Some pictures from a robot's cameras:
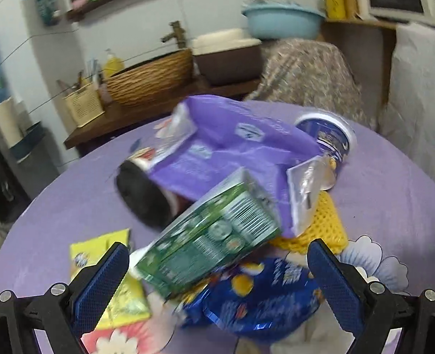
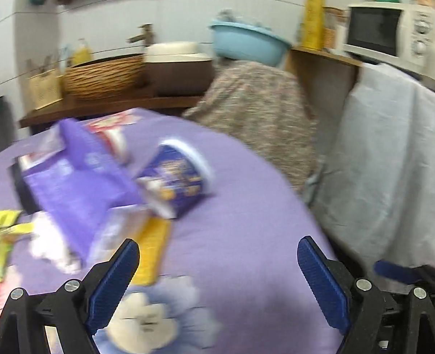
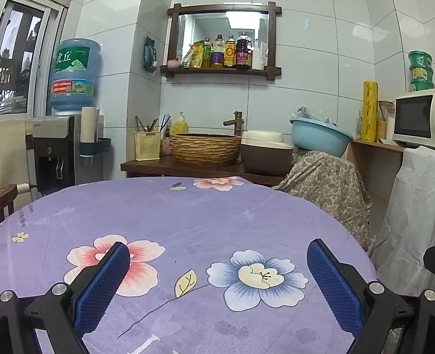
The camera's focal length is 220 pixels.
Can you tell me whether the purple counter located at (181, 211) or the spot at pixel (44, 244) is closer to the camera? the spot at pixel (44, 244)
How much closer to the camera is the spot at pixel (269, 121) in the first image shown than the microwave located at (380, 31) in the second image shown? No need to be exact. 288 mm
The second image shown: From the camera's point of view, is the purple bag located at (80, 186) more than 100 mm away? yes
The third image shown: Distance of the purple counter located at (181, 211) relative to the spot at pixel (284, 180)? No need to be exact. 559 mm
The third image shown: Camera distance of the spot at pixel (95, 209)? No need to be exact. 435 mm
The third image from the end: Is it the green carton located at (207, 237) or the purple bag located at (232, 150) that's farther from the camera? the purple bag
